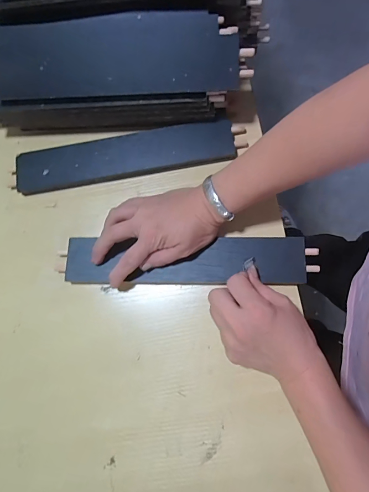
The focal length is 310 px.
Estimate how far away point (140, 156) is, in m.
0.406
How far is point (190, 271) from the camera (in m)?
0.365
